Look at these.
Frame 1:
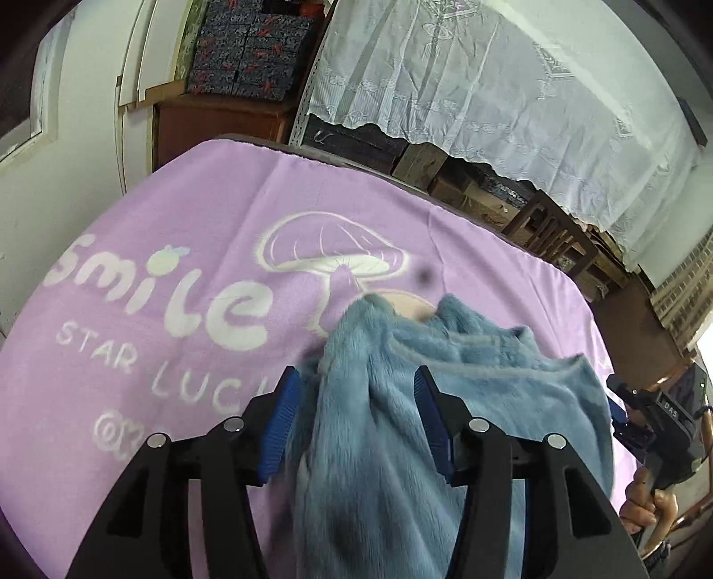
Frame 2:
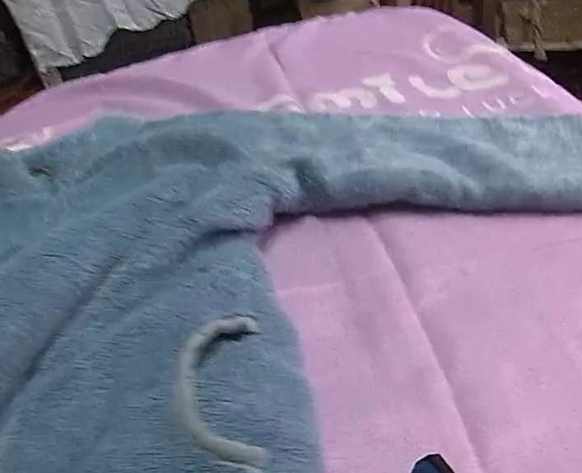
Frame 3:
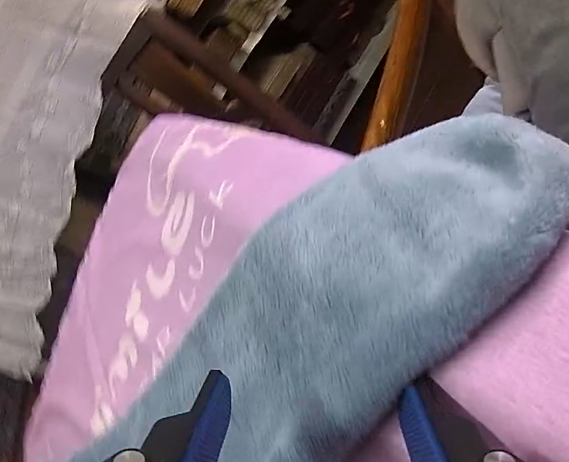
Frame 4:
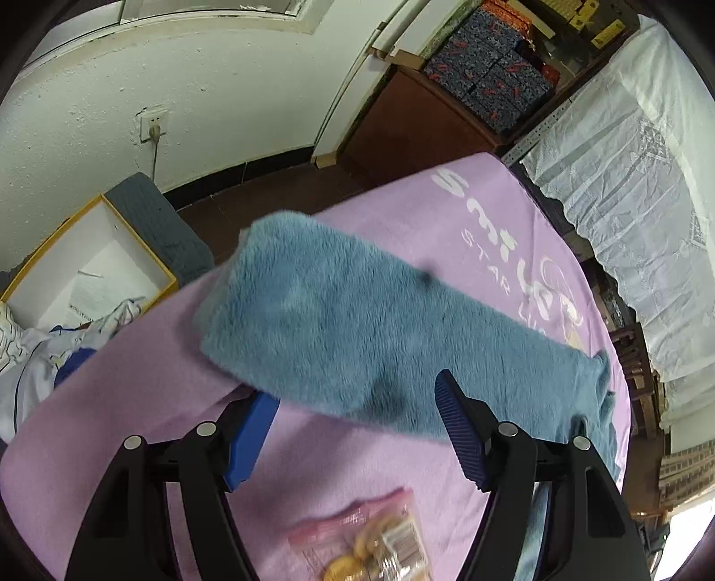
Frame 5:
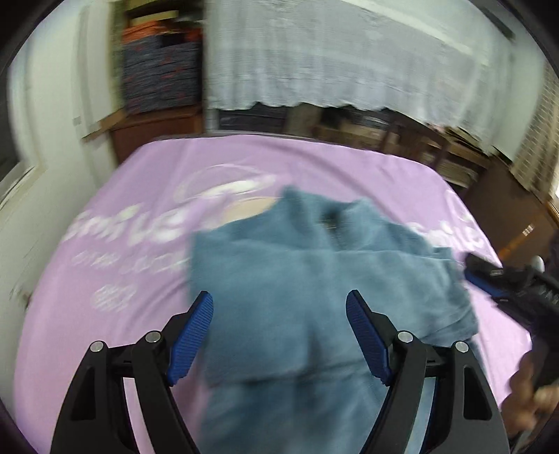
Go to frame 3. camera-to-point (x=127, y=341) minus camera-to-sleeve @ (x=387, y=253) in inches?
7.8 inches farther.
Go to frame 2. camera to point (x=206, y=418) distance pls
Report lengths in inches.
Point (x=206, y=418) sits about 5.5 inches away.
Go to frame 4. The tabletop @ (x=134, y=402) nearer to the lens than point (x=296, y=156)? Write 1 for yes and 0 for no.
1
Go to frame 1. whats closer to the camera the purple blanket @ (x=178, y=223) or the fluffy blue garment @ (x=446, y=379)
The fluffy blue garment.
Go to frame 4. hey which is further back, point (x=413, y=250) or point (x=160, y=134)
point (x=160, y=134)
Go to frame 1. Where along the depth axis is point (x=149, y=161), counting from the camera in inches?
Roughly 33.4 inches from the viewpoint.
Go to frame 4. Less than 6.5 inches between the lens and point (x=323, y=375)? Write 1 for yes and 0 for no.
1
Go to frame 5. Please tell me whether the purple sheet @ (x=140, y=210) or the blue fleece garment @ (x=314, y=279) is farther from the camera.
The purple sheet is deeper.
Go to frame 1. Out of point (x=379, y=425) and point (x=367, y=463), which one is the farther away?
Looks like point (x=379, y=425).
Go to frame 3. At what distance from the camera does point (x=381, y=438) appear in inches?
It's roughly 4.6 inches from the lens.
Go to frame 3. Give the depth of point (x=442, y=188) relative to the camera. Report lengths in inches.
Roughly 4.9 inches from the viewpoint.
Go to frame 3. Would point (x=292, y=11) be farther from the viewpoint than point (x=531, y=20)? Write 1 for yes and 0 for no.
1
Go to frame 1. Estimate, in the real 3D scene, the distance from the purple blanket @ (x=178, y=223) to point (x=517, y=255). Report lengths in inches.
Around 21.2 inches.
